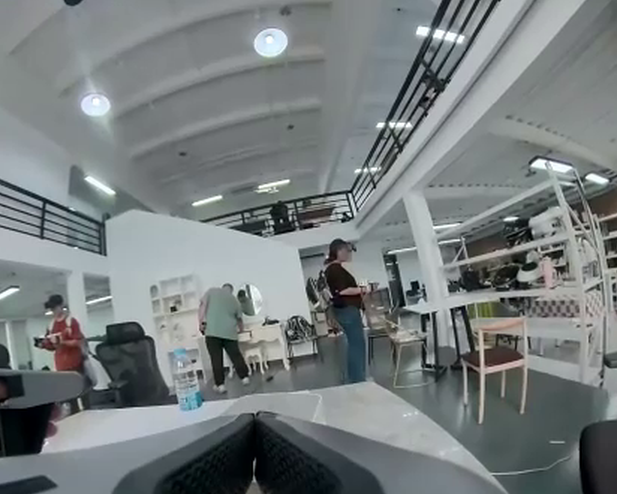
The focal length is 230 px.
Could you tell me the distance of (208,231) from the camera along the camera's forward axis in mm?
3883

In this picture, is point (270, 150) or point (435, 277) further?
point (270, 150)

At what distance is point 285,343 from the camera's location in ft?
11.117

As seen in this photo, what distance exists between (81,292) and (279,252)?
375.1 centimetres

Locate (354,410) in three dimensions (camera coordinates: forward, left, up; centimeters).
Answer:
(50.4, -14.0, -42.1)

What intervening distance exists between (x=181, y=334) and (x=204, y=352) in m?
0.598

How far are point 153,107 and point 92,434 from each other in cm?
623.2

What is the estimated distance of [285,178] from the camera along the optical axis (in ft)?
27.663

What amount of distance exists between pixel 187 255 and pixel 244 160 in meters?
4.454

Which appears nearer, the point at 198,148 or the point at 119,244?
the point at 119,244

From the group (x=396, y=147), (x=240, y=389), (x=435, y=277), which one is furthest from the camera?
(x=396, y=147)

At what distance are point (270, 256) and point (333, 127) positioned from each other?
13.895ft

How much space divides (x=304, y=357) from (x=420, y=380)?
84.15 inches

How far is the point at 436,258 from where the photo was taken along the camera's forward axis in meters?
3.321

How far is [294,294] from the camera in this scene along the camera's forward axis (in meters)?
3.841

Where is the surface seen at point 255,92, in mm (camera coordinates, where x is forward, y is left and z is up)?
(5108, 1111, 3829)

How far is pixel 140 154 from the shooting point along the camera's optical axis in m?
5.144

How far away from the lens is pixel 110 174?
174.84 inches

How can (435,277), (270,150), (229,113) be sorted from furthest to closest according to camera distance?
(270,150) > (229,113) > (435,277)

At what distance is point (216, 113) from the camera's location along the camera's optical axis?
5198 mm

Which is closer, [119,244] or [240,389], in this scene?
[240,389]

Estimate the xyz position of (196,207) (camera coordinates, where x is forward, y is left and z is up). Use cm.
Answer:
(786.9, 406.9, 162.5)

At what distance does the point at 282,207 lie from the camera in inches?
237.10
